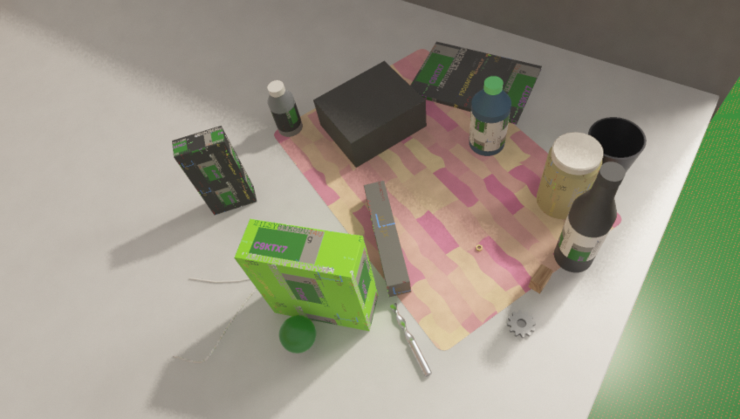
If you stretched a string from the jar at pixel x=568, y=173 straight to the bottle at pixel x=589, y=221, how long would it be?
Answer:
around 3.8 inches
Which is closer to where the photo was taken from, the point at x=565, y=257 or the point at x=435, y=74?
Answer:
the point at x=565, y=257
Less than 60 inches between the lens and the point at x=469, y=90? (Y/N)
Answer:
Y
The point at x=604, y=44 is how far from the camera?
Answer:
around 40.6 inches
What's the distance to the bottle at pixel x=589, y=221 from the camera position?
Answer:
around 27.9 inches
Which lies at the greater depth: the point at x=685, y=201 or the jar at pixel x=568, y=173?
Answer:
the point at x=685, y=201
